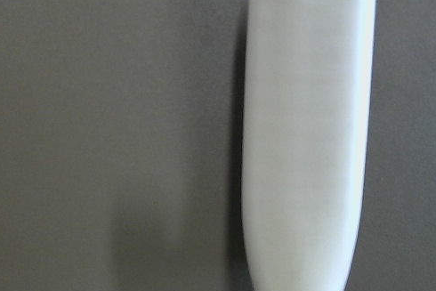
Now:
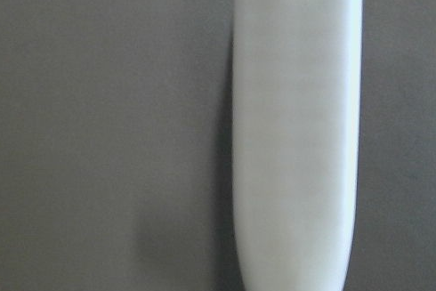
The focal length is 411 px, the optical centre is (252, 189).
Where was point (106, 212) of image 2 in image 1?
[93, 136]
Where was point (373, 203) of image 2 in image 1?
[396, 127]
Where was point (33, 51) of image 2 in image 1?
out of view
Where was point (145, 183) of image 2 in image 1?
[136, 104]
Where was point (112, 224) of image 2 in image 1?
[100, 150]
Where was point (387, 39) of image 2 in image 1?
out of view
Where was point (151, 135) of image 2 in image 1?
[143, 48]
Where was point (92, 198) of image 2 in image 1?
[77, 121]
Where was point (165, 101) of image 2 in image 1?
[159, 7]
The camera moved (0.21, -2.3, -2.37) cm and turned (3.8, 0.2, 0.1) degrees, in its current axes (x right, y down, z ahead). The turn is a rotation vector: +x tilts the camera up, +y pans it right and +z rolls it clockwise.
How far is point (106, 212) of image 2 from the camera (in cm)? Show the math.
In image 1: (93, 136)
Lens distortion: small
Corrected for the turn = (93, 136) rotated by (-3.8, -0.2, -0.1) degrees = (92, 164)
Parallax in y = 164 − 212 = -48 px
Pixels from centre = 164 − 189 = -25 px
Depth = (focal length × move down − pixels from centre × move ahead) ÷ parallax = (411 × (-2.3) − (-25) × (-2.37)) ÷ (-48) = (-945.3 − 59.25) ÷ (-48) = -1004.55 ÷ (-48) = 20.9 cm
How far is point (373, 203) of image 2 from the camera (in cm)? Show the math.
In image 1: (396, 127)
Lens distortion: small
Corrected for the turn = (396, 127) rotated by (-3.8, -0.2, -0.1) degrees = (393, 154)
Parallax in y = 154 − 203 = -49 px
Pixels from centre = 154 − 189 = -35 px
Depth = (focal length × move down − pixels from centre × move ahead) ÷ parallax = (411 × (-2.3) − (-35) × (-2.37)) ÷ (-49) = (-945.3 − 82.95) ÷ (-49) = -1028.25 ÷ (-49) = 21.0 cm
